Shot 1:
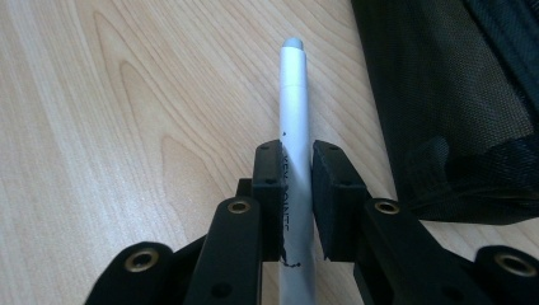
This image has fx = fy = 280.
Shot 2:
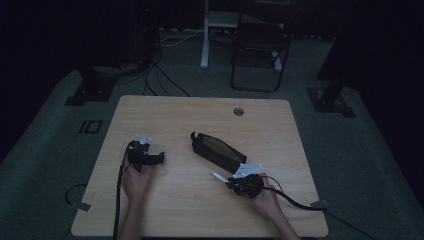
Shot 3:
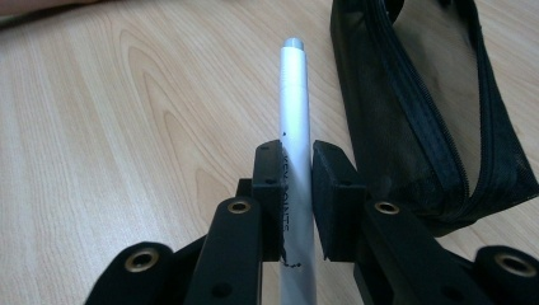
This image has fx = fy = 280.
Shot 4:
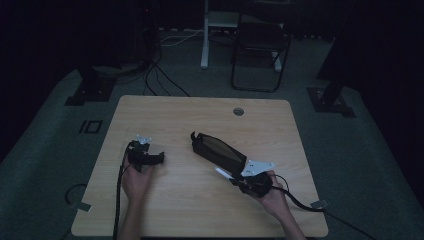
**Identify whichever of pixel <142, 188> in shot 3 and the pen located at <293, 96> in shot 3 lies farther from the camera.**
Probably pixel <142, 188> in shot 3.

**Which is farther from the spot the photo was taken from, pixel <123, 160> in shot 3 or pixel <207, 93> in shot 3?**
Looks like pixel <207, 93> in shot 3.

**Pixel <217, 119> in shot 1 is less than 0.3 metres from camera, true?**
yes

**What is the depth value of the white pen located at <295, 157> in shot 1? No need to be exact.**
Maybe 0.10 metres.

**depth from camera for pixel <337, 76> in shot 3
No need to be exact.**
Estimated at 0.24 metres.

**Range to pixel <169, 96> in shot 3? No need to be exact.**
0.22 metres or so.

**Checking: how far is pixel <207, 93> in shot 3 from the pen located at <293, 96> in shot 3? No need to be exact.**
It's about 0.12 metres.

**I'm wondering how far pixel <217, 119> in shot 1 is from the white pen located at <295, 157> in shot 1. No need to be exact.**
That's roughly 0.06 metres.

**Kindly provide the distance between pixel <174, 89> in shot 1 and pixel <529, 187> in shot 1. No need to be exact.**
Best guess: 0.15 metres.

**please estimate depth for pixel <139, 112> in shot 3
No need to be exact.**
Estimated at 0.21 metres.

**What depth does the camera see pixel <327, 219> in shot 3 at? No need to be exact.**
Approximately 0.08 metres.

